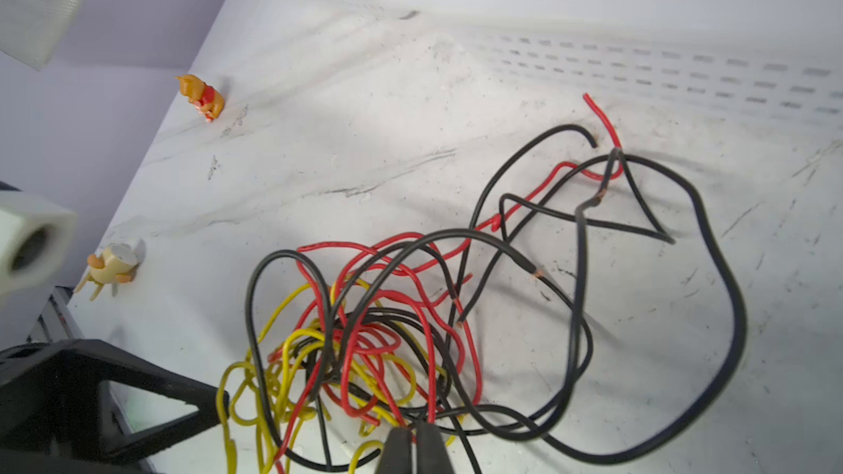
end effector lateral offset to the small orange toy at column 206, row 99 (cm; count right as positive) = -23
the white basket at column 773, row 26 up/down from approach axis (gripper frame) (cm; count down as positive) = -9
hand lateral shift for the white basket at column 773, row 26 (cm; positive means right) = 9
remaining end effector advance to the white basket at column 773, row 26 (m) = 0.04
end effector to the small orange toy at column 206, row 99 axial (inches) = 15
